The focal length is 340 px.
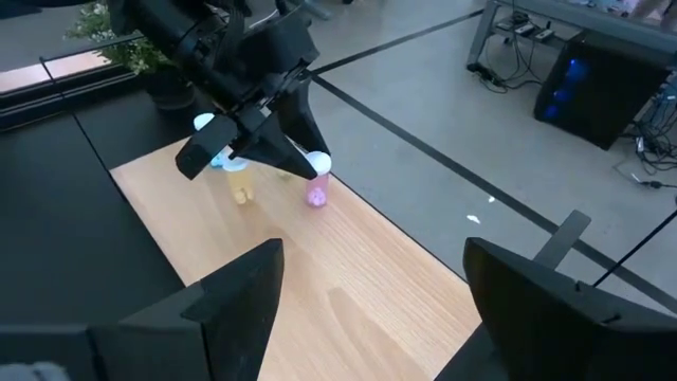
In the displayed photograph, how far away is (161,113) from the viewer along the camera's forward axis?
1.787 feet

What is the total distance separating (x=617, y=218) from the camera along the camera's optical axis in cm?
161.8

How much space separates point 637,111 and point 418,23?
1913mm

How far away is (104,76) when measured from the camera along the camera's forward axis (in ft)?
1.910

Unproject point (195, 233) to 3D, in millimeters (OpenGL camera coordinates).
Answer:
(-145, -41, -342)

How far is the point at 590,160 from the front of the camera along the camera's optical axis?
74.93 inches

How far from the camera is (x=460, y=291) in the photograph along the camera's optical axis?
1.019 ft

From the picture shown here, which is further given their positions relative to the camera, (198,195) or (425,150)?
(425,150)

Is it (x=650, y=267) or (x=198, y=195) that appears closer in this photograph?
(x=198, y=195)

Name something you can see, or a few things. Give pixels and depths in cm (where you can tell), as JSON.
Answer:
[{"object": "yellow bottle", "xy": [244, 188], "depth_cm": 36.5}, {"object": "blue bottle", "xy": [217, 159]}]

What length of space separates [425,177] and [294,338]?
1.547 m

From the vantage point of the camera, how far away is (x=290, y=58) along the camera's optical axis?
264 millimetres

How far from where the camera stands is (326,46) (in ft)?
8.811

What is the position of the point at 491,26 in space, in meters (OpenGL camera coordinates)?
(1.065, 1.161, -2.385)

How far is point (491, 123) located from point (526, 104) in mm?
387

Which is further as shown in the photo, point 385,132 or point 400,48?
point 400,48

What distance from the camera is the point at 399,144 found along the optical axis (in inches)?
74.89

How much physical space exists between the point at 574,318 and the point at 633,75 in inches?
90.31
